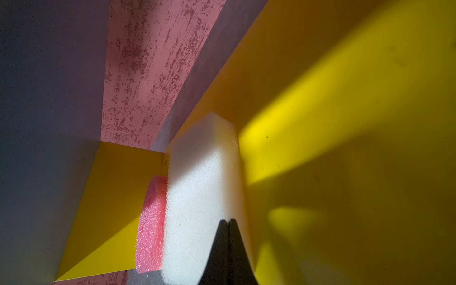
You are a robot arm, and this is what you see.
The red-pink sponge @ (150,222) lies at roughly 18.4 centimeters from the camera.
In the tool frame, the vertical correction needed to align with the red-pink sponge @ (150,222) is 7.6 centimeters down.
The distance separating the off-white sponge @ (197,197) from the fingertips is 3.1 centimeters.
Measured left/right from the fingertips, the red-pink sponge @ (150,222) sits 8.3 centimeters left.
